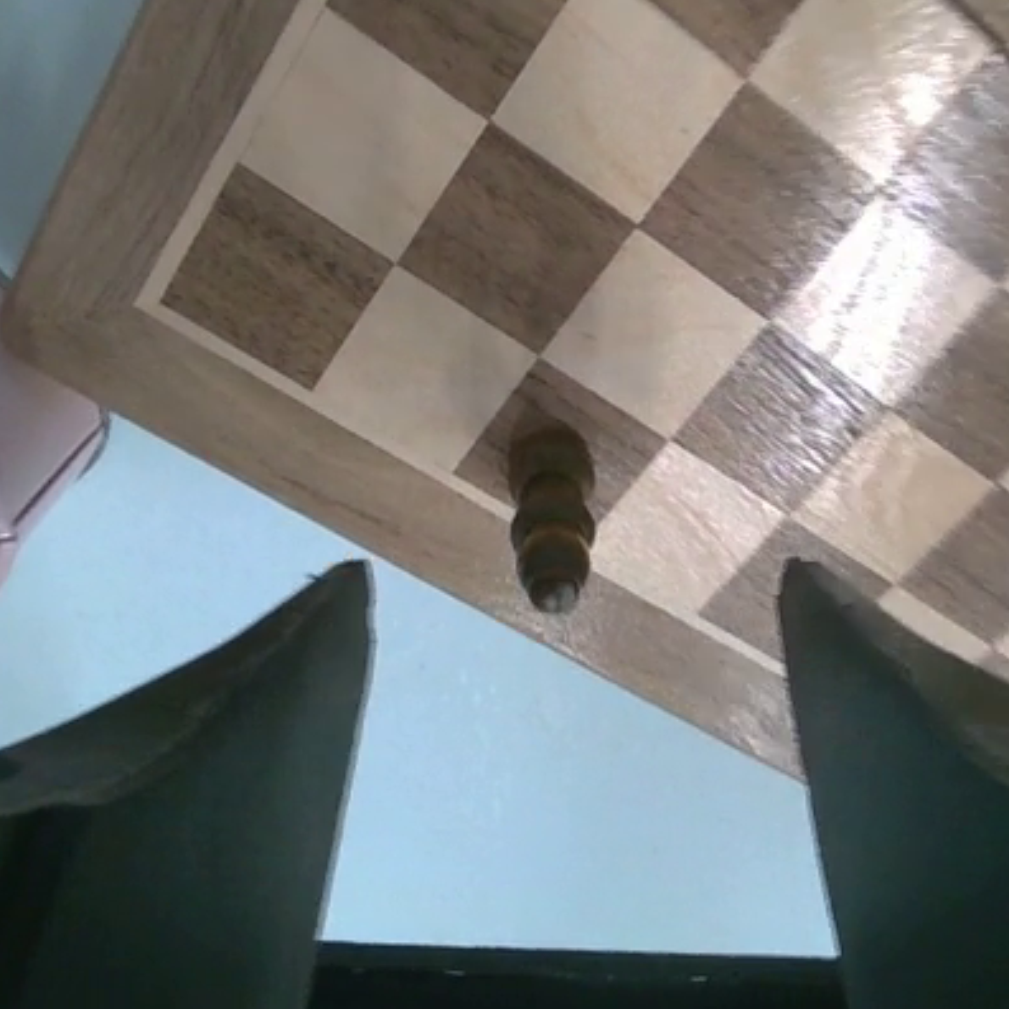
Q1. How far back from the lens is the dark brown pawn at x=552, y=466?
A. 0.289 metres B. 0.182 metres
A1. B.

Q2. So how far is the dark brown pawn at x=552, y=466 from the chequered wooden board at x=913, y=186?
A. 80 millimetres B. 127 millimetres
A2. A.

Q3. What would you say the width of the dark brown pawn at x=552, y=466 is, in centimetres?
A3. 1.4 centimetres

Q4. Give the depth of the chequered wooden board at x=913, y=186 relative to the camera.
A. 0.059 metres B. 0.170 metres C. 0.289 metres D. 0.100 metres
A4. B.

